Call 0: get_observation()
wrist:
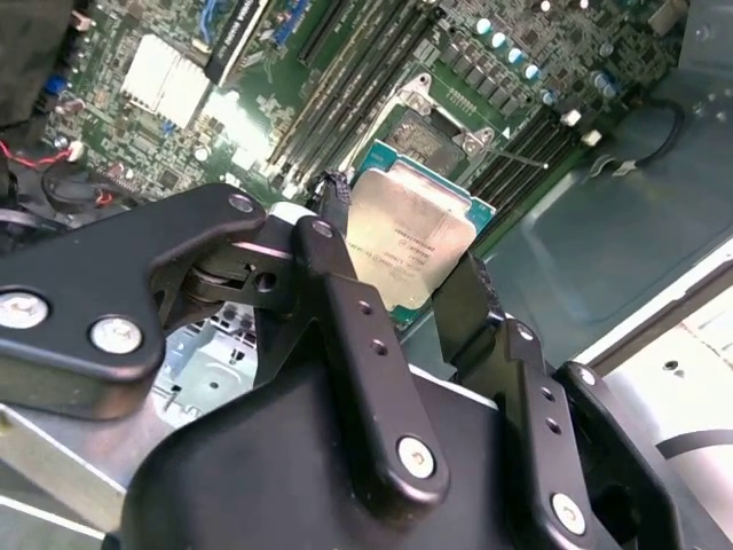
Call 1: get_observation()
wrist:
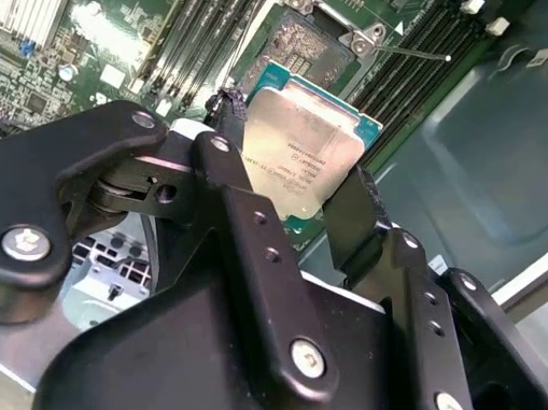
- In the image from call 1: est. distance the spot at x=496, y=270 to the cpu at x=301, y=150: 4 in
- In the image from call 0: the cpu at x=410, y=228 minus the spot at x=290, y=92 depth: -6 in
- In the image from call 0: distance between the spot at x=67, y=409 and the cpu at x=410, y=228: 4 in
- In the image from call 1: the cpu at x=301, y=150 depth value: 6 in
